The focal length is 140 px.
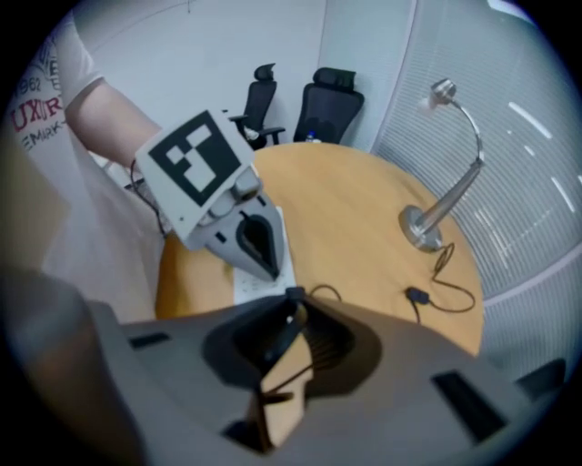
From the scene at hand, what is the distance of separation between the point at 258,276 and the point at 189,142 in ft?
0.510

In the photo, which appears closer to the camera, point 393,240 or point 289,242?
point 289,242

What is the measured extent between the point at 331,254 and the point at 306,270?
0.062m

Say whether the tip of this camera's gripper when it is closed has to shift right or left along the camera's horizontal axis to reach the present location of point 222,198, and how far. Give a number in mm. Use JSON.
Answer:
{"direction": "left", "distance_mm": 60}

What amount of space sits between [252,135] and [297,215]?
4.311ft

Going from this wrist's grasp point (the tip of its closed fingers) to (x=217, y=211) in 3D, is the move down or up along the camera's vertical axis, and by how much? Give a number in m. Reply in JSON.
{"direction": "up", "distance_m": 0.069}

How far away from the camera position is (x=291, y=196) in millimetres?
343

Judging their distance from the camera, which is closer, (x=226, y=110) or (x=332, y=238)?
(x=332, y=238)

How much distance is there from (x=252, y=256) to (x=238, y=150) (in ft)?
0.370

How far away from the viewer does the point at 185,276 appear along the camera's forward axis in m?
0.204

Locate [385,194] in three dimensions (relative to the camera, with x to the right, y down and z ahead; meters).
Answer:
(0.305, -0.118, 0.403)

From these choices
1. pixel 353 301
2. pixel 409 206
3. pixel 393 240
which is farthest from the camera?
pixel 409 206

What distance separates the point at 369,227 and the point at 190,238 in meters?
0.346

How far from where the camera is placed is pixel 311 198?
0.345 meters

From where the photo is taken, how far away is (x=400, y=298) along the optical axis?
8.44 inches

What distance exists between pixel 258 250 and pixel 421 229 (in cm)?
40.1

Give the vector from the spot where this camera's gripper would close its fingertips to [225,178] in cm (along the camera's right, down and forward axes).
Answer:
(-4.9, -9.4, -0.6)

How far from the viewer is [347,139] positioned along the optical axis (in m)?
1.002

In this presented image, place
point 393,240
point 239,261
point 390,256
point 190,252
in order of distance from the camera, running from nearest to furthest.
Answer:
point 239,261 → point 190,252 → point 390,256 → point 393,240

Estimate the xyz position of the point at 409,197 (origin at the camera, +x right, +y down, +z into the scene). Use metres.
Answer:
(0.438, -0.122, 0.422)

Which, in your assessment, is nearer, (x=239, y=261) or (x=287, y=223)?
(x=239, y=261)

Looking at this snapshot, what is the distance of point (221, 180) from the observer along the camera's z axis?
0.098 metres

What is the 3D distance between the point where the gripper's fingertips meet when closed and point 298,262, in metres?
0.137

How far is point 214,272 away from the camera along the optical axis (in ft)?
0.709

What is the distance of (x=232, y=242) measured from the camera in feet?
0.458

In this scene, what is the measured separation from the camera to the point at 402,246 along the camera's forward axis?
288 mm

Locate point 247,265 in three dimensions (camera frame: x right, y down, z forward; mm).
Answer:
(-55, 42, 154)
